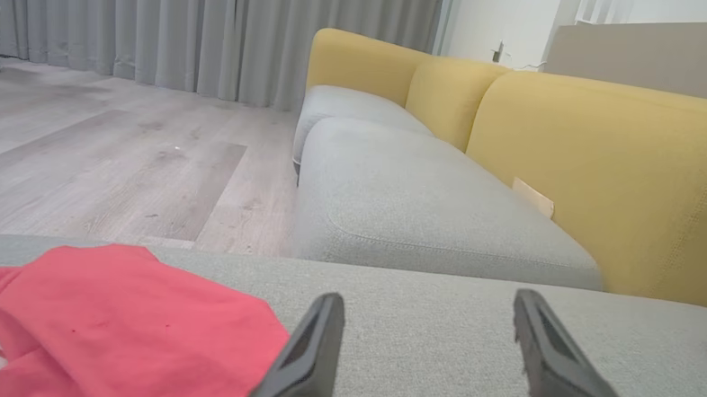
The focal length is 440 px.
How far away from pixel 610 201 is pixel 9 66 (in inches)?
144.20

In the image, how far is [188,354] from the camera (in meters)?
0.241

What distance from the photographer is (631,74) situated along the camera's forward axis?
130.9 centimetres

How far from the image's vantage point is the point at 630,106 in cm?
89.7

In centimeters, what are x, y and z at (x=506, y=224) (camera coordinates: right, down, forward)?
(29.0, 4.6, 80.7)

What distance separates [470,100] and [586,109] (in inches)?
30.00

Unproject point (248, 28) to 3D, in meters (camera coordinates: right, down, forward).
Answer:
(-0.747, -1.238, 3.608)

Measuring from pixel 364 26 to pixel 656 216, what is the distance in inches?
128.17

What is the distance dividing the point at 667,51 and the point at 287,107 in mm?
2972

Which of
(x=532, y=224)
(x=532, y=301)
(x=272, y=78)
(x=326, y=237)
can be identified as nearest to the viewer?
(x=532, y=301)

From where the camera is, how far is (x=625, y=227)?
0.788 metres

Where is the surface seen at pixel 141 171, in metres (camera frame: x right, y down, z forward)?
(-0.769, -0.091, 1.783)

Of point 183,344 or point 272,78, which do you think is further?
point 272,78

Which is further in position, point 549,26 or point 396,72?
point 396,72

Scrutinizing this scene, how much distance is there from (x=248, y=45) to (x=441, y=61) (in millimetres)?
1810

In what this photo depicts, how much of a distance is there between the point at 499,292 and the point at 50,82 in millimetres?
3290

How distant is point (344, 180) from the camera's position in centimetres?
89.9

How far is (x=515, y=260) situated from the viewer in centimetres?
71.9

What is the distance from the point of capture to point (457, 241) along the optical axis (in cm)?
72.1

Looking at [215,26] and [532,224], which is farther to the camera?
[215,26]

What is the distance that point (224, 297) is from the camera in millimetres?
294

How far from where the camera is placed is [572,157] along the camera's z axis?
1.022 meters

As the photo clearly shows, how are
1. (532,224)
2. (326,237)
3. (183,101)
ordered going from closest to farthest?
(326,237) → (532,224) → (183,101)
